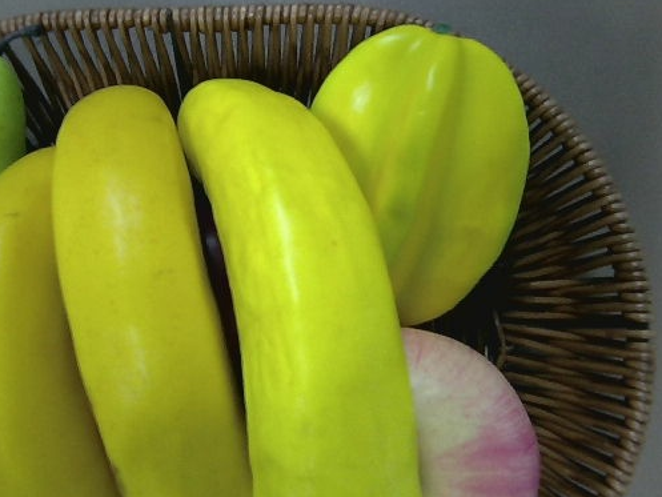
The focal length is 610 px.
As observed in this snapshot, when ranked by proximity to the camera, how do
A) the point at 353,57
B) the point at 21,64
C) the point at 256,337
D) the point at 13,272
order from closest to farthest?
the point at 256,337
the point at 13,272
the point at 353,57
the point at 21,64

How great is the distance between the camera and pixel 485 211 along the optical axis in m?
0.20

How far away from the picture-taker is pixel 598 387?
0.21 m

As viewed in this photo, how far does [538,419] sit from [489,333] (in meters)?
0.04

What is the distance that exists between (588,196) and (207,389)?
14.6cm

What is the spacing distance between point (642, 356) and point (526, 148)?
77mm

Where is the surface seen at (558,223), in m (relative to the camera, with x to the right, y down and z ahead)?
(0.082, -0.009, 0.226)

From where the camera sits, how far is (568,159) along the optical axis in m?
0.22

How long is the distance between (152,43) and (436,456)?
0.17m

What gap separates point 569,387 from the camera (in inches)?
8.86

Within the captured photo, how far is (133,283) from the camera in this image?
152mm

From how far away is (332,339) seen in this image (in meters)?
0.14

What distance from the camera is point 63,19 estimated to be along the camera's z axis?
220 millimetres

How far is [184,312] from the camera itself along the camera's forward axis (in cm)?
15.5

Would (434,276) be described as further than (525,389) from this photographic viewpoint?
No

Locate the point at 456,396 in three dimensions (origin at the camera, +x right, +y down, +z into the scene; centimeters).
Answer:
(3.5, 4.1, 17.4)

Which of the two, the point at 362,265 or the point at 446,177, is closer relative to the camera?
the point at 362,265

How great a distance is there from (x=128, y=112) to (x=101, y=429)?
0.09 meters

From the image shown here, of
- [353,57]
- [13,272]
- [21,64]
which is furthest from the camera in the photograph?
[21,64]

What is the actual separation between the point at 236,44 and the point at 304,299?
0.13 meters

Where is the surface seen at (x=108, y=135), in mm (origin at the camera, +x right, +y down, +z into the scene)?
(-62, -32, 168)

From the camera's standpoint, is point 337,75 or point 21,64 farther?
point 21,64

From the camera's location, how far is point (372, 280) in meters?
0.15
